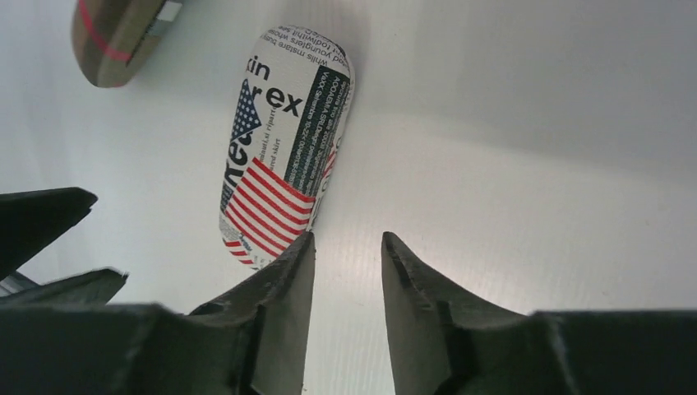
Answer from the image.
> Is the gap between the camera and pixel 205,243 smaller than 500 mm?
yep
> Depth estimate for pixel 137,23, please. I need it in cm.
The camera is 23.6 cm from pixel 137,23.
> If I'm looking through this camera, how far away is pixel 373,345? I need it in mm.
248 mm.
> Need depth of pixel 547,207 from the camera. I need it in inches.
Pixel 547,207 sits about 6.9 in away.
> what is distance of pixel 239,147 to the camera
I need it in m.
Roughly 0.207 m from the viewpoint.
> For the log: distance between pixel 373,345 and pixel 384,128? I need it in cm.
Close to 15.0 cm.
